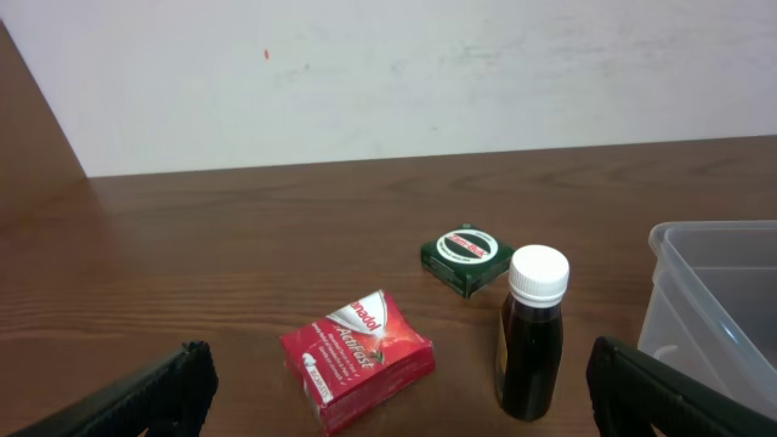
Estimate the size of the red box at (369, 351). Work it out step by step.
Actual size ≈ 8.1 cm
Edge pixels: (304, 386), (412, 329)
Size in the image = √((412 − 304)² + (386 − 329)²) = 122 px
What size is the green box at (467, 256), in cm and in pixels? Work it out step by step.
Actual size ≈ 6.4 cm
Edge pixels: (441, 236), (494, 278)
Size in the image = √((494 − 441)² + (278 − 236)²) = 68 px
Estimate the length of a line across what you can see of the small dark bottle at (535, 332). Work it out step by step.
Actual size ≈ 3.4 cm
Edge pixels: (499, 329), (561, 335)
Size in the image = √((561 − 499)² + (335 − 329)²) = 62 px
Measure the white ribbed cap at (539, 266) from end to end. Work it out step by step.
Actual size ≈ 3.4 cm
Edge pixels: (539, 245), (539, 307)
Size in the image = 307 − 245 = 62 px
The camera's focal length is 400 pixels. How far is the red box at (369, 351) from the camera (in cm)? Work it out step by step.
Depth = focal length × actual size / size in the image = 400 × 8.1 / 122 = 26.6 cm
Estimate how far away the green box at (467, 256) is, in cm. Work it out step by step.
Depth = focal length × actual size / size in the image = 400 × 6.4 / 68 = 37.6 cm
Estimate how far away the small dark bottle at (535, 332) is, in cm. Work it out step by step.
Depth = focal length × actual size / size in the image = 400 × 3.4 / 62 = 21.9 cm
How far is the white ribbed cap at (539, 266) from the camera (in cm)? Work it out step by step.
Depth = focal length × actual size / size in the image = 400 × 3.4 / 62 = 21.9 cm
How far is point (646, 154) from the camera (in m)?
0.559
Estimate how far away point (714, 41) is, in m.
0.517
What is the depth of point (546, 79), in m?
0.552
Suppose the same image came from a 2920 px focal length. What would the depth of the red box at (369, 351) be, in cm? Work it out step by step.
Depth = focal length × actual size / size in the image = 2920 × 8.1 / 122 = 193.9 cm
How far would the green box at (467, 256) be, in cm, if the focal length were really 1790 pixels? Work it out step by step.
Depth = focal length × actual size / size in the image = 1790 × 6.4 / 68 = 168.5 cm
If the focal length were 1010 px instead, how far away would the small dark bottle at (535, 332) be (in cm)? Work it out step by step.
Depth = focal length × actual size / size in the image = 1010 × 3.4 / 62 = 55.4 cm
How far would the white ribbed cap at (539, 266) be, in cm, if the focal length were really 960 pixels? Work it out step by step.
Depth = focal length × actual size / size in the image = 960 × 3.4 / 62 = 52.6 cm
